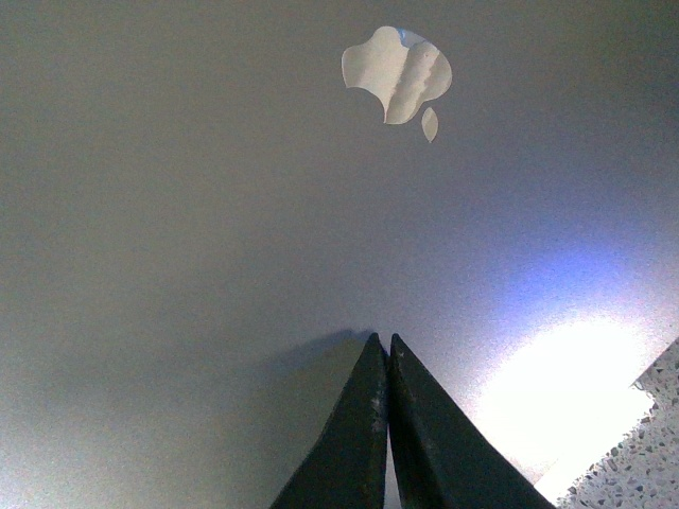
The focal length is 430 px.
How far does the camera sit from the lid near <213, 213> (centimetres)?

10.5

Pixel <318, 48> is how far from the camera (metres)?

0.114

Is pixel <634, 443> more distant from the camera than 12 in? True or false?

False.

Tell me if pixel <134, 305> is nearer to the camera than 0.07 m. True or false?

False.

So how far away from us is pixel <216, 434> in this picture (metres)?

0.099

